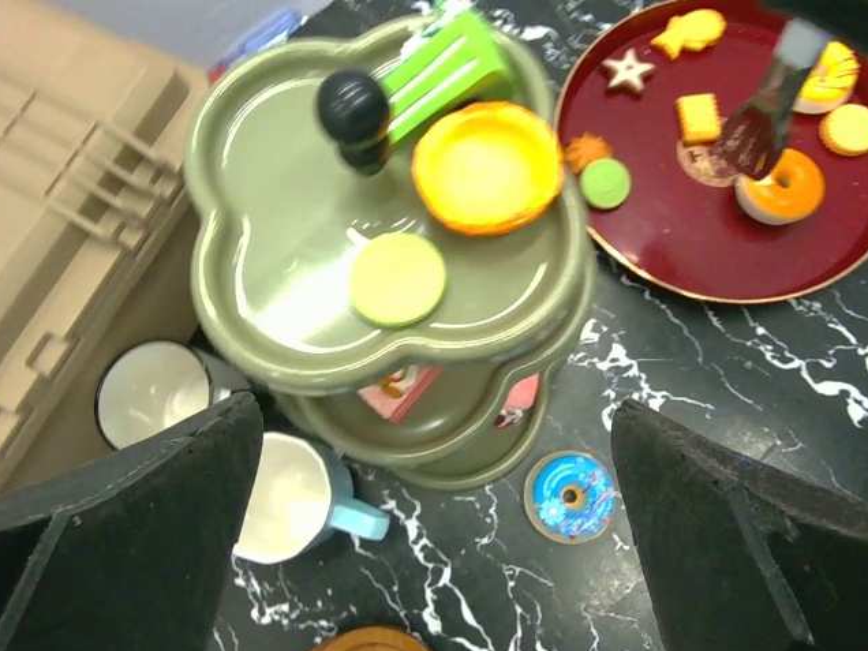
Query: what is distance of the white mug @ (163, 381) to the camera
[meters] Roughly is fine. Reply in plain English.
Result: That's 0.45 meters.
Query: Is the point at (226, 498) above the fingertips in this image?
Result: No.
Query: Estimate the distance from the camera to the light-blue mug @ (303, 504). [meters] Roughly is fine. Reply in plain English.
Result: I'd say 0.39 meters.
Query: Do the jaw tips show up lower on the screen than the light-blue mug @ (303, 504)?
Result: No.
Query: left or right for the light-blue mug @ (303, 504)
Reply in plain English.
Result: It's left for the light-blue mug @ (303, 504).
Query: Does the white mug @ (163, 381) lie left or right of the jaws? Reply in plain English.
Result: That's left.
